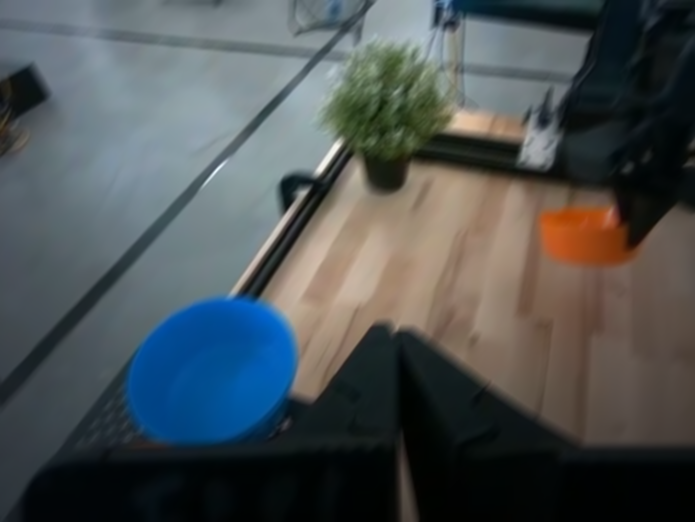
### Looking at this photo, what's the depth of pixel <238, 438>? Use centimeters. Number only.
29.7

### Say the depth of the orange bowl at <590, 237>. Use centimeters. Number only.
47.9

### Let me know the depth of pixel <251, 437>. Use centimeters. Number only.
30.9

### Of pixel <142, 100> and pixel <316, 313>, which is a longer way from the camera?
pixel <142, 100>

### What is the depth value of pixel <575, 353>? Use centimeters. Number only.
52.3

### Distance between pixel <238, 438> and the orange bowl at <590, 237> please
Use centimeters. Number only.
39.4

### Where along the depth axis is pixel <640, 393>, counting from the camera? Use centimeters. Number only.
48.3

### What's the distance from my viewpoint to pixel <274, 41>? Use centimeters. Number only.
342.3

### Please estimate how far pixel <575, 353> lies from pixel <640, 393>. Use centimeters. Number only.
7.4

